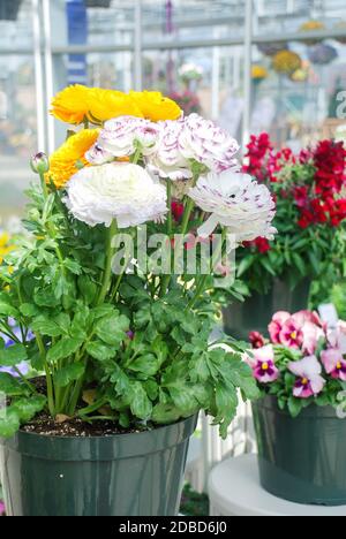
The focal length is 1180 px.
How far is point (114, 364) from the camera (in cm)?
98.0
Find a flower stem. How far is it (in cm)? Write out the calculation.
Location: (107, 264)
Edge pixels: (100, 304), (114, 219)
Size in pixels = √((114 - 100)² + (304 - 219)²) = 86 px
True size ≈ 7.1 cm
Depth = focal length · true size / size in pixels = 1180 · 7.1 / 86 = 97.4 cm
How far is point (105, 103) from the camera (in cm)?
98.6
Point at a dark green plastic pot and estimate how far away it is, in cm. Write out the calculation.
Location: (264, 309)
Edge pixels: (225, 327), (309, 287)
Size in pixels = √((309 - 225)² + (327 - 287)²) = 93 px
True size ≈ 15.6 cm
Depth = focal length · true size / size in pixels = 1180 · 15.6 / 93 = 197.9 cm
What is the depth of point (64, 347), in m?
0.950
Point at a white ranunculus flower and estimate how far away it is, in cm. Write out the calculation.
Location: (115, 196)
Edge pixels: (67, 192), (166, 198)
Size in pixels = √((166 - 67)² + (198 - 192)²) = 99 px
True size ≈ 7.7 cm
Depth = focal length · true size / size in pixels = 1180 · 7.7 / 99 = 91.8 cm
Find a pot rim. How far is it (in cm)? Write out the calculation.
Location: (108, 435)
Edge pixels: (0, 438), (198, 412)
Size in pixels = √((198 - 0)² + (438 - 412)²) = 200 px
True size ≈ 16.4 cm
Depth = focal length · true size / size in pixels = 1180 · 16.4 / 200 = 96.8 cm
